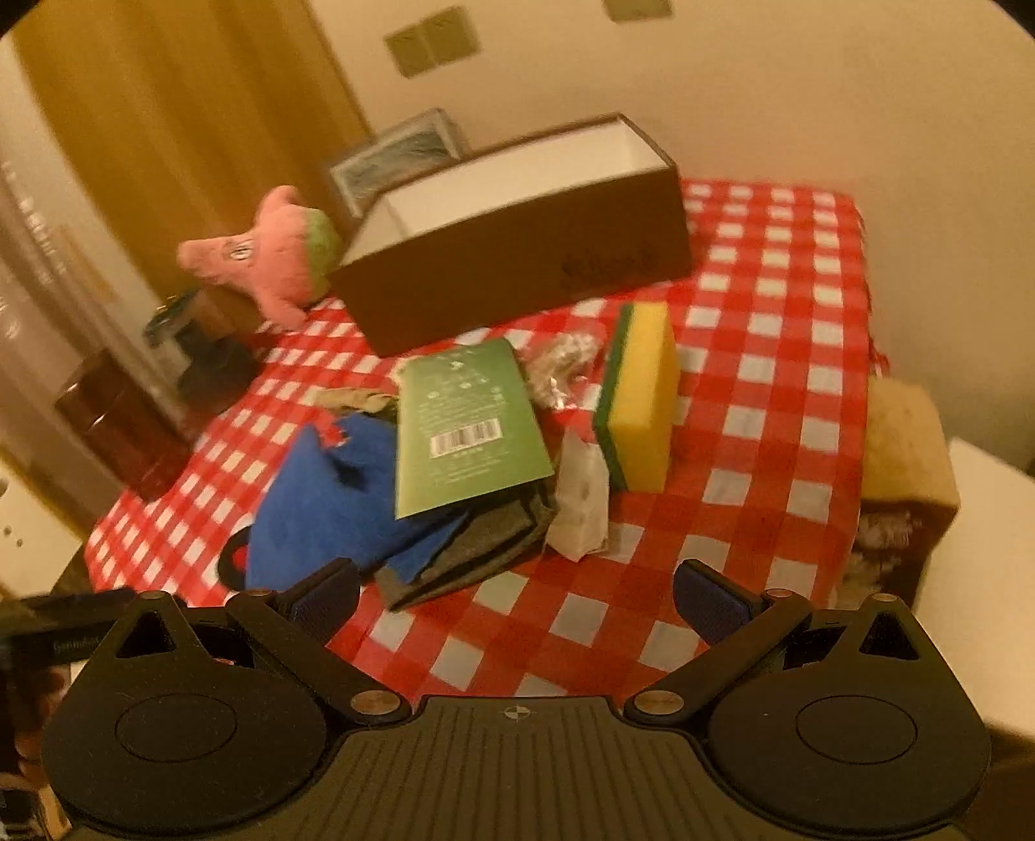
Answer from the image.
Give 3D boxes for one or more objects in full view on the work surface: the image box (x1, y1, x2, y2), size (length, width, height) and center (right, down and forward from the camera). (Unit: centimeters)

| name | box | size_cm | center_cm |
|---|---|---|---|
| yellow green sponge | [593, 303, 680, 493] | [10.7, 3.7, 6.7] | [8.3, -1.3, 30.2] |
| gray cloth | [375, 482, 556, 610] | [12.2, 3.2, 3.5] | [-3.2, 8.3, 28.7] |

